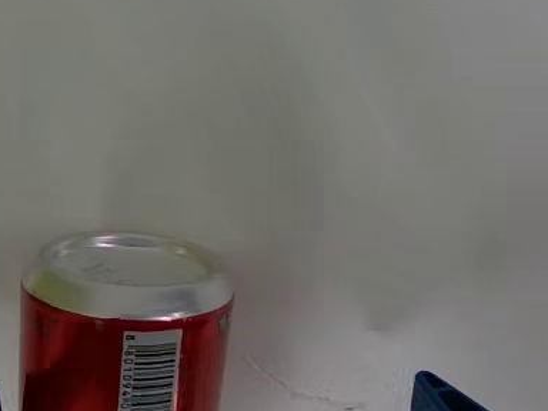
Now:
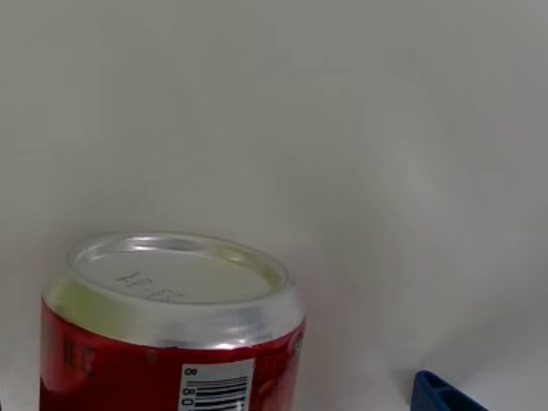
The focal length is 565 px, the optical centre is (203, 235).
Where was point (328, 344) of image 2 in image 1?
[267, 326]
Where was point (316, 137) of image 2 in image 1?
[251, 154]
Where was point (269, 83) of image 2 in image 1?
[211, 110]
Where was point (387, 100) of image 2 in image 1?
[308, 123]
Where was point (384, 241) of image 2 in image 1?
[310, 240]
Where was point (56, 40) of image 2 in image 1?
[37, 75]
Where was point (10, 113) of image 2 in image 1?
[0, 134]
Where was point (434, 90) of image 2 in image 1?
[346, 115]
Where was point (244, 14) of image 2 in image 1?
[190, 54]
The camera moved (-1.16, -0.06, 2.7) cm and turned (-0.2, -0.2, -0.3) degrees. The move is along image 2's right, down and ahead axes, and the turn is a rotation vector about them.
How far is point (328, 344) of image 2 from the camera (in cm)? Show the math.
Same point in image 1: (267, 326)
Lens distortion: small
With the camera's turn undone = (267, 326) rotated by (0.2, 0.2, 0.3) degrees = (268, 324)
Parallax in x = 268 - 328 = -60 px
Pixels from centre = 268 - 203 = 65 px
Depth = (focal length * move right - pixels from centre * move ahead) / parallax = (565 * (-1.16) - 65 * 2.7) / (-60) = (-655.4 - 175.5) / (-60) = -830.9 / (-60) = 13.8 cm
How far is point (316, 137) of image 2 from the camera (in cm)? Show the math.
Same point in image 1: (251, 154)
Lens distortion: small
With the camera's turn undone = (251, 154) rotated by (0.2, 0.2, 0.3) degrees = (253, 152)
Parallax in x = 253 - 316 = -63 px
Pixels from centre = 253 - 203 = 50 px
Depth = (focal length * move right - pixels from centre * move ahead) / parallax = (565 * (-1.16) - 50 * 2.7) / (-63) = (-655.4 - 135) / (-63) = -790.4 / (-63) = 12.5 cm
